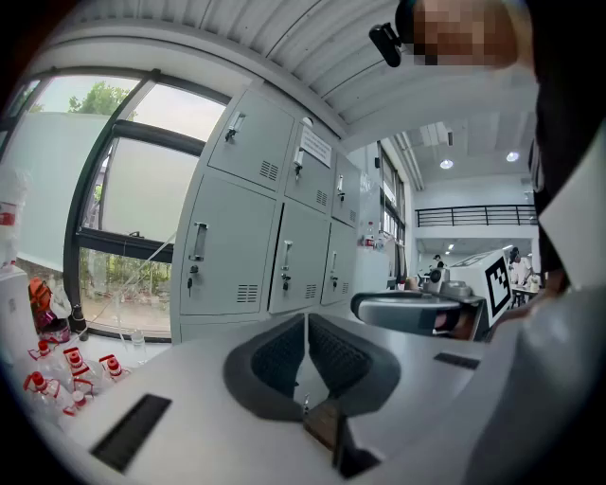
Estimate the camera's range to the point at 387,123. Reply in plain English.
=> I'd say 111.0cm.
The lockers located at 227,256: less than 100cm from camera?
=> yes
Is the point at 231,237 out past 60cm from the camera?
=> no
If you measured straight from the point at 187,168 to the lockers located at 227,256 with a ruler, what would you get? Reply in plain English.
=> Looks like 101.6cm.
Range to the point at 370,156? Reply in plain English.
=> The depth is 212.3cm.
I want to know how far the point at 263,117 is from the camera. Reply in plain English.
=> That's 46.4cm.
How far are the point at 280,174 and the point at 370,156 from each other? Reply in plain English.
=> About 236.1cm, straight-line.
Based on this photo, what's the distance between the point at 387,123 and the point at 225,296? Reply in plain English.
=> They're about 194.5cm apart.
